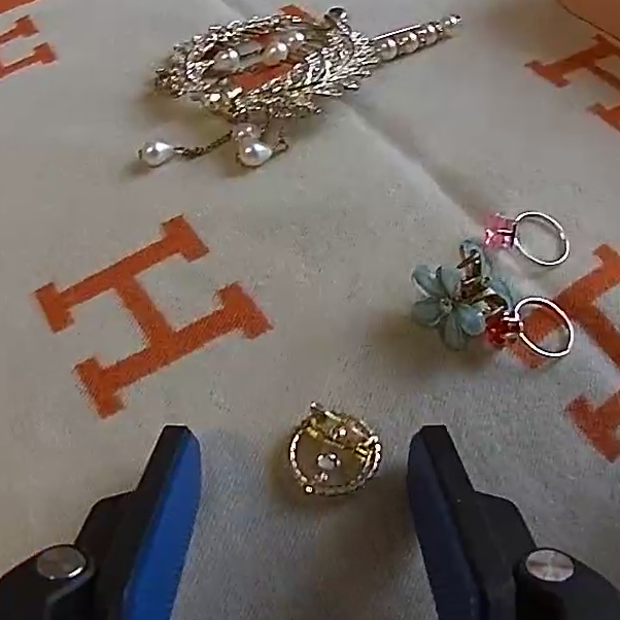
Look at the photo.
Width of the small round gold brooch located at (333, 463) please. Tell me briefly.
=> 1.9 cm wide.
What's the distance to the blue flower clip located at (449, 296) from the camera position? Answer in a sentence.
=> Its depth is about 13.9 cm.
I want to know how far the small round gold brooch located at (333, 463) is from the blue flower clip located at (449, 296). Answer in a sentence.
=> That's roughly 4.5 cm.
